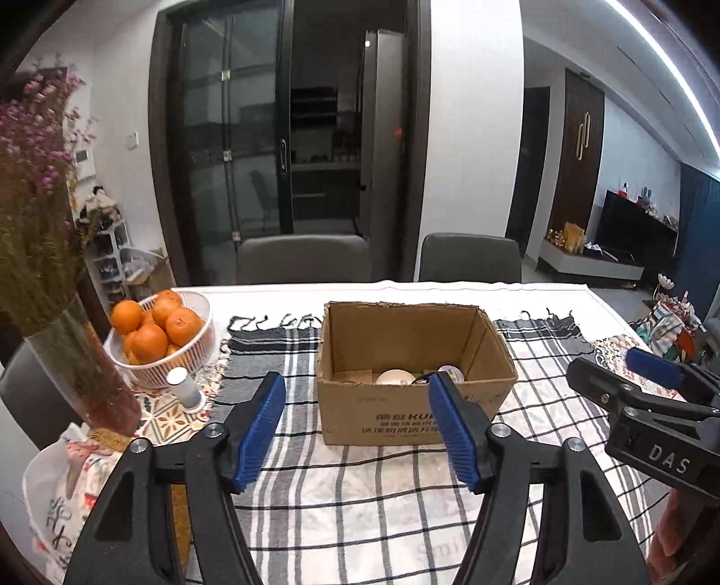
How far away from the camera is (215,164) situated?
1297 mm

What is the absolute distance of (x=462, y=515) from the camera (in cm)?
26.1

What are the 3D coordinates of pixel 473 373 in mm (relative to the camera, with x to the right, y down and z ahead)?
(184, 107, 403)

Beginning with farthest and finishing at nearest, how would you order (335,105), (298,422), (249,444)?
(335,105) > (298,422) > (249,444)

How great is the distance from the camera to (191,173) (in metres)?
1.301

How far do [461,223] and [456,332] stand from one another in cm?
129.6

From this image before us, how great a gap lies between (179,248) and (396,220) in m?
1.432

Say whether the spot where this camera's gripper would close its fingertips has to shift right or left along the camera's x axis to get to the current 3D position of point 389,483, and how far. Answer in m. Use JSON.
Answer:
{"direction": "right", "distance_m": 0.043}

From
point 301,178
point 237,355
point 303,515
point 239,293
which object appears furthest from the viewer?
point 301,178

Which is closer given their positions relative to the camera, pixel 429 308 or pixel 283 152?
pixel 429 308

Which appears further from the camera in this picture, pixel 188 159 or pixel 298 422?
pixel 188 159

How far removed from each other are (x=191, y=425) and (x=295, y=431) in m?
0.178

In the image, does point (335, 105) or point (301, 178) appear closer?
point (335, 105)

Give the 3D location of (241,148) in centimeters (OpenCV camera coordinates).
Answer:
(-64.2, -87.7, 126.3)

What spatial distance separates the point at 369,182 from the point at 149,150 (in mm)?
1383

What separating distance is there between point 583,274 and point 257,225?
3.022 metres

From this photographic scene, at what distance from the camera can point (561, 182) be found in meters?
2.000

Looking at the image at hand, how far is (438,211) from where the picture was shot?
4.771ft

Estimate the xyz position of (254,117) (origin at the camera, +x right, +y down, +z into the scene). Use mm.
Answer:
(-552, -1021, 1169)

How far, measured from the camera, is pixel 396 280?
1922mm

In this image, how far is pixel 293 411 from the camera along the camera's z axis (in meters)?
0.405

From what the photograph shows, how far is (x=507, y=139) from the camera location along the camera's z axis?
1.204 m

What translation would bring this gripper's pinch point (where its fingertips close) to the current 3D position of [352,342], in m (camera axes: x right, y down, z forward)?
(-0.007, 0.022, 0.299)

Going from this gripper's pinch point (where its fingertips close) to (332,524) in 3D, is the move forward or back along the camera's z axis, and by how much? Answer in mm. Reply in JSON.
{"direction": "forward", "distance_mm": 129}

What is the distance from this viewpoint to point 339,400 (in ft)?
0.946

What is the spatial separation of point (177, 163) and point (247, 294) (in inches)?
50.46

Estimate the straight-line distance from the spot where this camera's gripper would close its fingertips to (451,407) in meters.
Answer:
0.050
